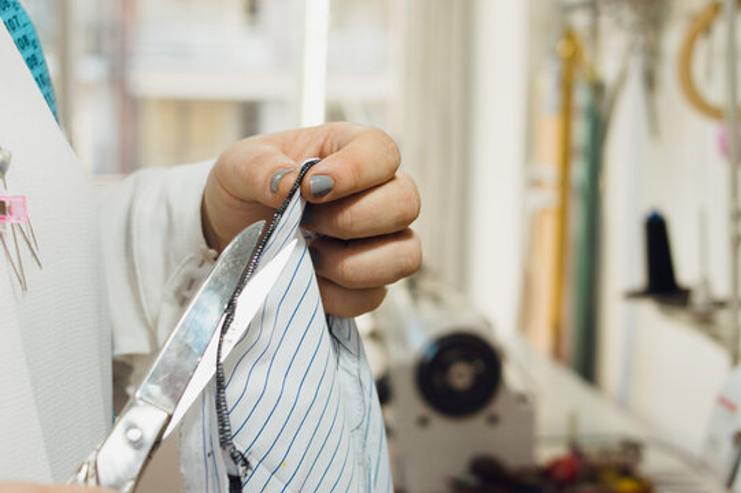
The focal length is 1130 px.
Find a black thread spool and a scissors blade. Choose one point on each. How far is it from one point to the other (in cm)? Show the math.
Black thread spool: at (660, 264), depth ≈ 140.0 cm
Scissors blade: at (234, 330), depth ≈ 54.6 cm
Gap in the image plane ≈ 42.6 cm
Depth gap = 140.0 - 54.6 = 85.4 cm
Straight-line distance = √(gap in the image plane² + depth gap²) = √(42.6² + 85.4²) = 95.4 cm
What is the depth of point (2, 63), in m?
0.567
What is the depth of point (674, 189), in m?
1.838
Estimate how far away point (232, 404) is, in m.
0.557
